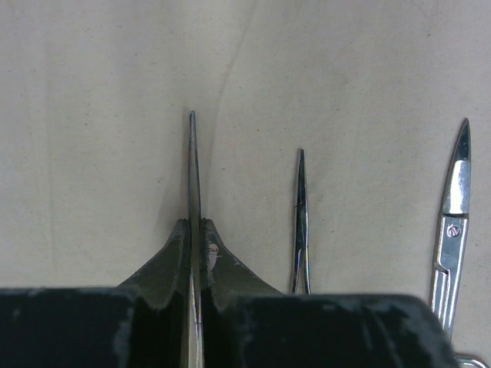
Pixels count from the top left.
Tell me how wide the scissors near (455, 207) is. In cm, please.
Close to 1.3 cm.
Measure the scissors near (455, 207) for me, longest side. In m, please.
It measures roughly 0.092 m.
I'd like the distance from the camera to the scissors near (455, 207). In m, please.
Roughly 0.142 m from the viewpoint.
